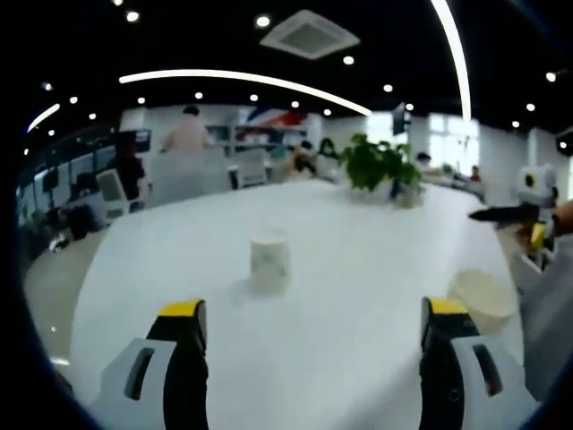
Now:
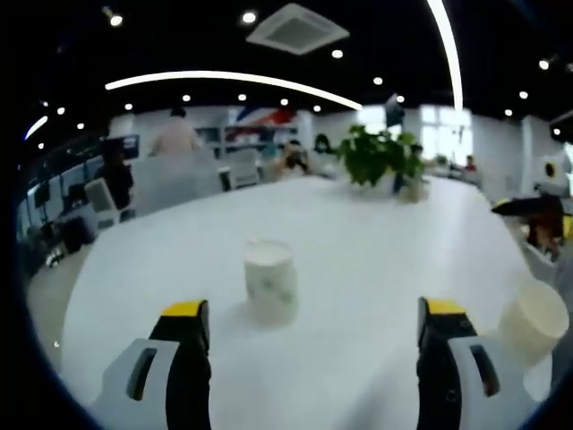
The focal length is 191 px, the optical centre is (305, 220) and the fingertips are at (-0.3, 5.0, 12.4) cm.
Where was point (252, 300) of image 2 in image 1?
[255, 279]
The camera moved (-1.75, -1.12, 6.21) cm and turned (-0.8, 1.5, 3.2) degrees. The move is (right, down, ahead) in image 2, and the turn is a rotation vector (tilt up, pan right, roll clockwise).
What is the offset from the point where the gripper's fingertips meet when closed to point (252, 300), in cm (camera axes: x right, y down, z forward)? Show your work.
In image 1: (255, 279)
Lens distortion: too large to triangulate
Estimated depth ≈ 19.0 cm
Right of the camera ≈ -5.9 cm
Down from the camera ≈ 8.8 cm
Offset = (right, down, depth) - fingertips = (-5.9, 8.8, 19.0) - (-0.3, 5.0, 12.4) = (-5.6, 3.8, 6.6) cm
Between the fingers? no
